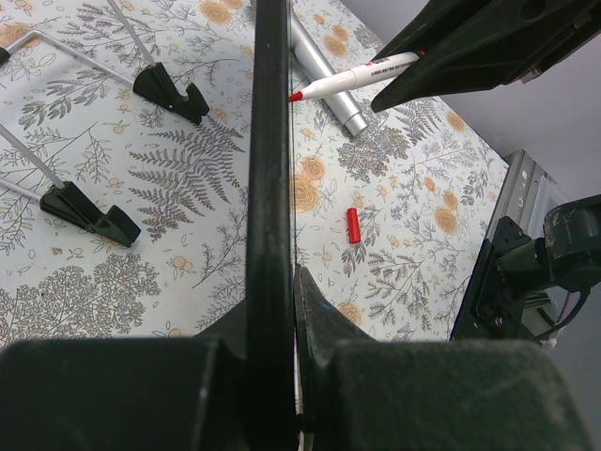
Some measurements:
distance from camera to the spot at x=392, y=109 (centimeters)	55
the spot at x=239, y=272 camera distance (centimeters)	33
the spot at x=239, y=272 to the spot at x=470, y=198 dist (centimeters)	38
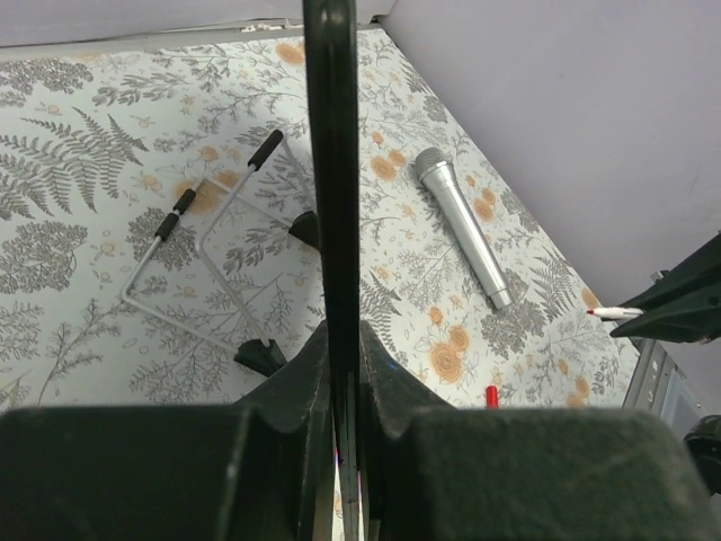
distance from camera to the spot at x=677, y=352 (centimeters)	76
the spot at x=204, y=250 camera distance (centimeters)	40
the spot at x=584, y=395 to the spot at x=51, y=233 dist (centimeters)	64
